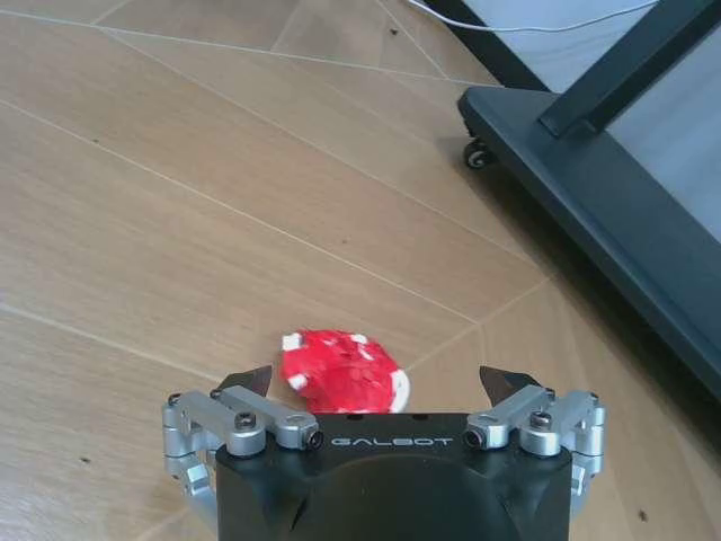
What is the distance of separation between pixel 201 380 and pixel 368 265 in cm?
18.2

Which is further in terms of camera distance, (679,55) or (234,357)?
(679,55)

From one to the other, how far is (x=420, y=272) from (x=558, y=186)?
0.695 ft

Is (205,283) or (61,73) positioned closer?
(205,283)

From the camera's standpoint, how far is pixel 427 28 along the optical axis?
921mm

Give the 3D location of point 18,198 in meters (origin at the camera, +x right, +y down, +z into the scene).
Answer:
(-0.204, -0.046, 0.266)

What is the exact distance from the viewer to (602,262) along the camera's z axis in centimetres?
48.4

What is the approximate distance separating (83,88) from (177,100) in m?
0.073

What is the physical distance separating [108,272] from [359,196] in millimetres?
249

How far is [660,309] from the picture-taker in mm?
455

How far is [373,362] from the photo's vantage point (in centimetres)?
28.5

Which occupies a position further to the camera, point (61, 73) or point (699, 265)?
point (699, 265)

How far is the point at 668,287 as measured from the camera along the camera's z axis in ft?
1.589

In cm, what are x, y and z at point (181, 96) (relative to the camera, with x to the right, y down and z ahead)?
(-15.6, -16.2, 39.8)

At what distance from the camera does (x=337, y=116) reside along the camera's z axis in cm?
51.9

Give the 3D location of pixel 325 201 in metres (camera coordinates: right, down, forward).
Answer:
(-0.027, -0.069, 0.413)

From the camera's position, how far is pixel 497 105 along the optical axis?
1.825ft

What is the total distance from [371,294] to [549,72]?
767 millimetres

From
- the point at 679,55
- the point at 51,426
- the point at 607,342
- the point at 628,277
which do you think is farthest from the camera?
the point at 679,55

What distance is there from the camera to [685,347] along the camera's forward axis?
0.444 metres

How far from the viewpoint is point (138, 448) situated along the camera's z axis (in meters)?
0.220

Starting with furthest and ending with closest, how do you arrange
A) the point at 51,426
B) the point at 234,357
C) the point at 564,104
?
the point at 564,104
the point at 234,357
the point at 51,426

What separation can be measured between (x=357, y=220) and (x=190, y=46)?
0.253m
